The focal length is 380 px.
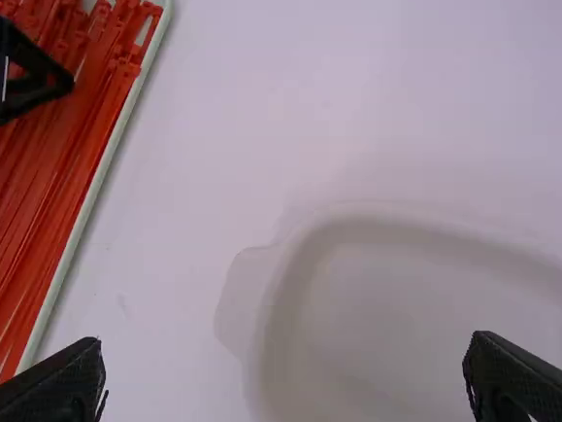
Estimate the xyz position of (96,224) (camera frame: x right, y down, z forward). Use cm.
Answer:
(-13.5, 1.0, 27.9)

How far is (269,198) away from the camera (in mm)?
262

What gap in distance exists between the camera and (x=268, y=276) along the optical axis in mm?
209

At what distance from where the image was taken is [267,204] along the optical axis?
26.2 cm

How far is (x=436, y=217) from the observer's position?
24.1 cm

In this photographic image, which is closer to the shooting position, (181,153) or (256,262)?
(256,262)

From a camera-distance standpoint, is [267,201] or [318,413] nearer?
[318,413]

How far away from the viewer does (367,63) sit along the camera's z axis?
0.895 ft

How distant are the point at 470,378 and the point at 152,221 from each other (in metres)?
0.230

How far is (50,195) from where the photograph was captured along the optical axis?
283mm

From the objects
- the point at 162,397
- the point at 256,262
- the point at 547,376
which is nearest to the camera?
the point at 547,376

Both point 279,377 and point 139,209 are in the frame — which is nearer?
point 279,377

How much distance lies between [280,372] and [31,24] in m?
0.335

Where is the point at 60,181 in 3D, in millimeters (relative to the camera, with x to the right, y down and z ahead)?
(-165, -22, 285)

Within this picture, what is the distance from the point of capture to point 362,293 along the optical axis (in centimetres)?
23.7

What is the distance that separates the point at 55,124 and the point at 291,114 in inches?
7.24

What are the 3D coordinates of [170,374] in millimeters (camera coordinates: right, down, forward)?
(-72, 107, 247)

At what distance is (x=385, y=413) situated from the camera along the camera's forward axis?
8.67 inches

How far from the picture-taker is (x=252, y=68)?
0.287m

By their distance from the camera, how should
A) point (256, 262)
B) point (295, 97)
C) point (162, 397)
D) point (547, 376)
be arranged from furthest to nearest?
1. point (295, 97)
2. point (162, 397)
3. point (256, 262)
4. point (547, 376)

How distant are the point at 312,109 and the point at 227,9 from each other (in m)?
0.113

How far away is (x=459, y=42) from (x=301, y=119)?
12.3cm

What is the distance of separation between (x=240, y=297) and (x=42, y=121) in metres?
0.220
